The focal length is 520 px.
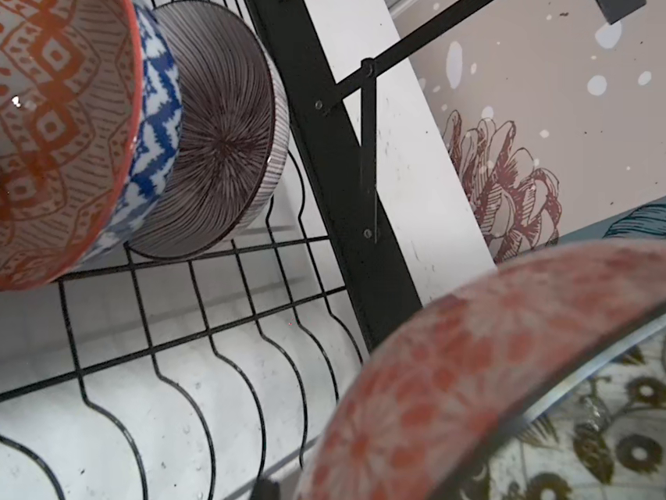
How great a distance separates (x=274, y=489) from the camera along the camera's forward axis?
0.096 metres

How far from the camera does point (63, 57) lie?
21.5 centimetres

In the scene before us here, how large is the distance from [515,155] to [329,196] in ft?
1.517

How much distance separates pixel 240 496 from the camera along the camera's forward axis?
0.895 feet

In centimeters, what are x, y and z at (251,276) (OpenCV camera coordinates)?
(-5.3, 1.4, 33.6)

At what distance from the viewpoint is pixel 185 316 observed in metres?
0.281

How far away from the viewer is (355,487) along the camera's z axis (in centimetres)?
6.8

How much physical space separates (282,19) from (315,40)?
0.037 m

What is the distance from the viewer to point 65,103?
0.221 m

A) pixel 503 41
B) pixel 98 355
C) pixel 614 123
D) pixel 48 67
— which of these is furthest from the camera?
pixel 503 41

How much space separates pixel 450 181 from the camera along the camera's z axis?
0.712m

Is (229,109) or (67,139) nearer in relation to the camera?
(67,139)

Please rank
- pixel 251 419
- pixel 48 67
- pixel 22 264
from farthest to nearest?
pixel 251 419
pixel 48 67
pixel 22 264

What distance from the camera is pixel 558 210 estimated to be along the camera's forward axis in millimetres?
735

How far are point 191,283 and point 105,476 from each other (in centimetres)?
9.9

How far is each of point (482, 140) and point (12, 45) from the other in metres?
0.683

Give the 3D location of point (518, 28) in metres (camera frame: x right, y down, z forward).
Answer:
(0.259, -0.295, 0.741)

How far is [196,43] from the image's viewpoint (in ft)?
0.788

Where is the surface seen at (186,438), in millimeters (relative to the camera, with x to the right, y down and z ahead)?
(-72, 84, 259)

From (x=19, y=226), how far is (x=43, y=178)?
0.081 feet

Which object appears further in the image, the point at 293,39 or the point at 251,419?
the point at 293,39

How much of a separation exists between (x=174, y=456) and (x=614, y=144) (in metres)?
0.650

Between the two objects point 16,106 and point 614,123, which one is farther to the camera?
point 614,123
